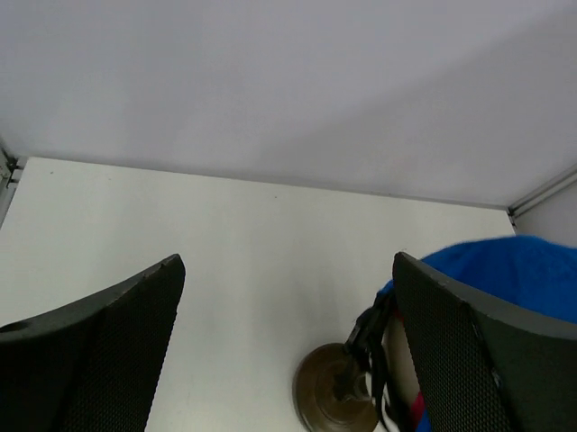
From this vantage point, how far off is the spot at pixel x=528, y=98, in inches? 24.1 inches.
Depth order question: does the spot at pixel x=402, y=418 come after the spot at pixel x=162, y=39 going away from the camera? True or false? False.
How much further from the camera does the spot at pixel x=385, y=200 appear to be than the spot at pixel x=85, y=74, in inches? 13.1 inches.
